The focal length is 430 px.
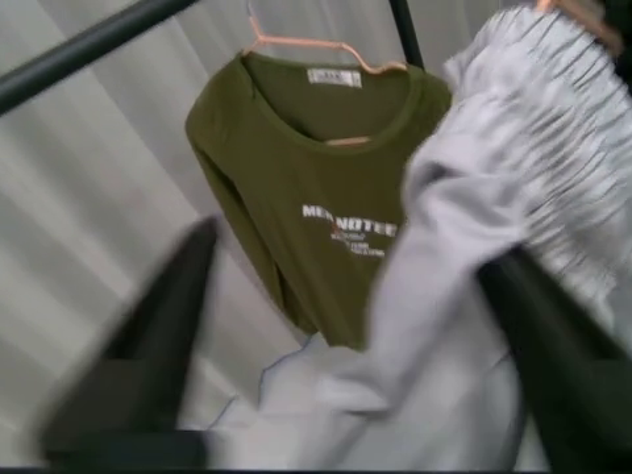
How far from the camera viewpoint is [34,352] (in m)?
1.072

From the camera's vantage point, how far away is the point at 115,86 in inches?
36.74

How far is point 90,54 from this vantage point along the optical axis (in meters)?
0.369

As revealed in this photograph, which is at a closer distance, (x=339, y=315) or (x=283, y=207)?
(x=283, y=207)

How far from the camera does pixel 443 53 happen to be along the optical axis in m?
1.388

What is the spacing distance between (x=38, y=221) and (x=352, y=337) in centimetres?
74.9

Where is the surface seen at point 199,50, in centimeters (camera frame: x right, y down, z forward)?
(-27.4, -44.0, 99.6)

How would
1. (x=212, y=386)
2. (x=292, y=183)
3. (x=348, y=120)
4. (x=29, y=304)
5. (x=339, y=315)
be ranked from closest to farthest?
1. (x=348, y=120)
2. (x=292, y=183)
3. (x=339, y=315)
4. (x=29, y=304)
5. (x=212, y=386)

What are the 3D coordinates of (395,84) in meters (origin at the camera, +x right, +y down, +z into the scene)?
(0.079, -0.150, 0.421)

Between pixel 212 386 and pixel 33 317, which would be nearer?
pixel 33 317

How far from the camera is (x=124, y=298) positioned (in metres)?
1.110

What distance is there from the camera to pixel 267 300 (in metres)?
1.331

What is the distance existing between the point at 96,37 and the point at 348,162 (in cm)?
28.4

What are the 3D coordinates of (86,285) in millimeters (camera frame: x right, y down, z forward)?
(-581, 122, 1061)

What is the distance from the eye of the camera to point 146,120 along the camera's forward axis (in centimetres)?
99.4

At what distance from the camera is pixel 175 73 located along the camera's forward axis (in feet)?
3.247

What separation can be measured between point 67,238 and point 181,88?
44.9cm

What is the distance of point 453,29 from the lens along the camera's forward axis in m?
1.390

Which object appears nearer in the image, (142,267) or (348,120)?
(348,120)

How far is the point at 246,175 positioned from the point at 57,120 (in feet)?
1.901

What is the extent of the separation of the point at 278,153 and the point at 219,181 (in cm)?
13.2

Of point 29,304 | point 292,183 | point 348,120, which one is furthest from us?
point 29,304

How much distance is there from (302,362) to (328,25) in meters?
1.066
